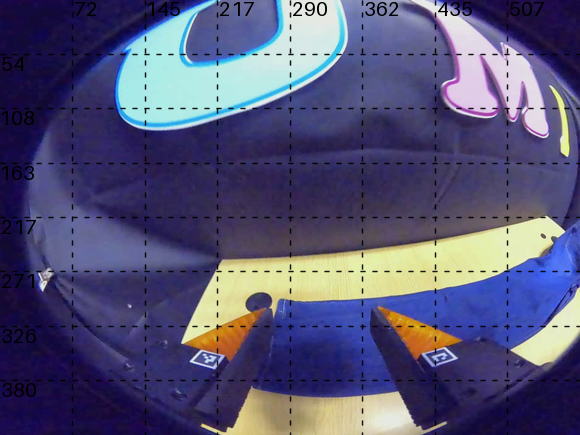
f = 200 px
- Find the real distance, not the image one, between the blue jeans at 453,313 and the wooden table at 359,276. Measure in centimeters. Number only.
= 20.0
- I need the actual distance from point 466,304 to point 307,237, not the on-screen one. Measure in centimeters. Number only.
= 33.7
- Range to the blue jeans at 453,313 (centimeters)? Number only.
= 20.8
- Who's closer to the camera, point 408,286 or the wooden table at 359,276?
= point 408,286
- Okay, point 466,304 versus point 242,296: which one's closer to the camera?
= point 466,304
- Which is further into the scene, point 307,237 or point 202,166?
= point 307,237
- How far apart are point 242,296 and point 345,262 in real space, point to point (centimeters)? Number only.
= 22.3
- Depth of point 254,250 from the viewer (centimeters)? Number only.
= 42.1
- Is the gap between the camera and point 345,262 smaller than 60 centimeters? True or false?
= True.
